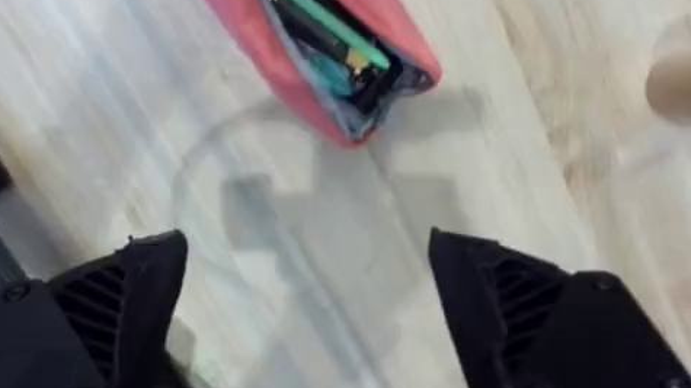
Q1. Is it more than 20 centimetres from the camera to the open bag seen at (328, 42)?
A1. yes

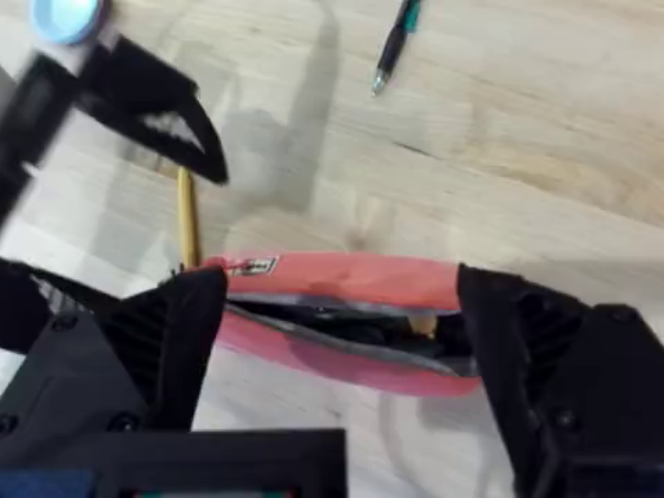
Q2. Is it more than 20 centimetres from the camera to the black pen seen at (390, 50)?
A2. yes

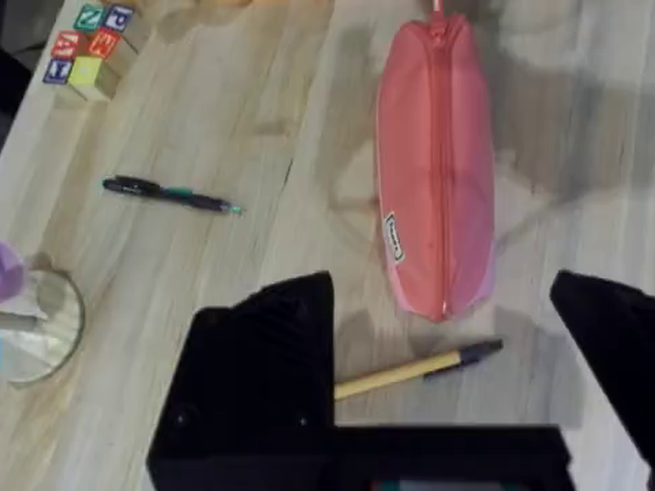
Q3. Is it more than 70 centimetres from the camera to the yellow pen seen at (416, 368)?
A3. no

